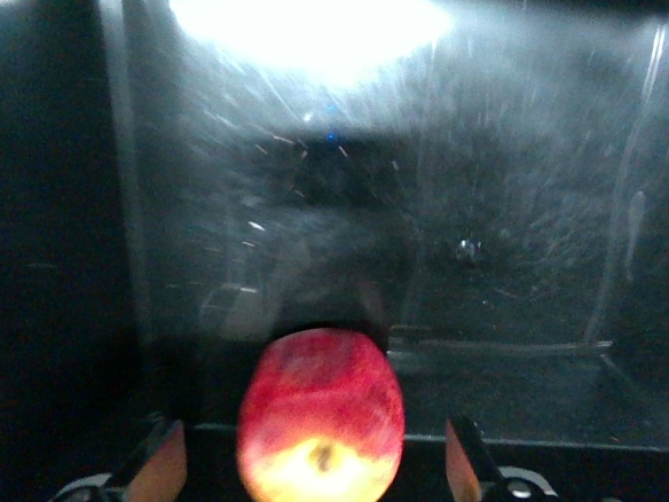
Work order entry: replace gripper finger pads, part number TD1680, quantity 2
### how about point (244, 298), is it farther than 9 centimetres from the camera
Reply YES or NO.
YES.

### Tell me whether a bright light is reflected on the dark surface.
Yes, there is a bright glare near the top of the dark surface.

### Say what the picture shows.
The picture shows a red and yellow fruit between gripper fingers in front of a scratched, glossy black surface.

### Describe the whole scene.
A red and yellow fruit that looks like an apple sits near the bottom of the view, between the two fingers of a gripper. Around it is a dark, shiny, scuffed surface that looks like the inside of a bin or tray. A bright white glare shows at the top.

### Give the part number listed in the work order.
The part number is TD1680.

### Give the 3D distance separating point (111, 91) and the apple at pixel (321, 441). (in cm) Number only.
16.3

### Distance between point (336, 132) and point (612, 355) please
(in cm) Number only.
17.9

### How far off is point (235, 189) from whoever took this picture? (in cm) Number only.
19.6

